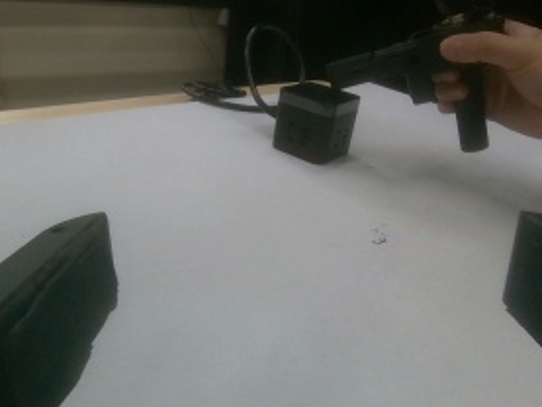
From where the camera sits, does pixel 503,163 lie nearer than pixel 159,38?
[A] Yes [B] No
[A] Yes
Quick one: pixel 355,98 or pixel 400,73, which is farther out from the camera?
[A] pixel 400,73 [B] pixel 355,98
[B] pixel 355,98
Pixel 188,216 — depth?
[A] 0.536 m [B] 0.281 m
[B] 0.281 m
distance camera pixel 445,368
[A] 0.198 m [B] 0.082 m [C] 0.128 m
[A] 0.198 m
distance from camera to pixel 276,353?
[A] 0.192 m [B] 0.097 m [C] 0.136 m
[A] 0.192 m
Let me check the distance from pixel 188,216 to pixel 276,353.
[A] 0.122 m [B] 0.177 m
[A] 0.122 m
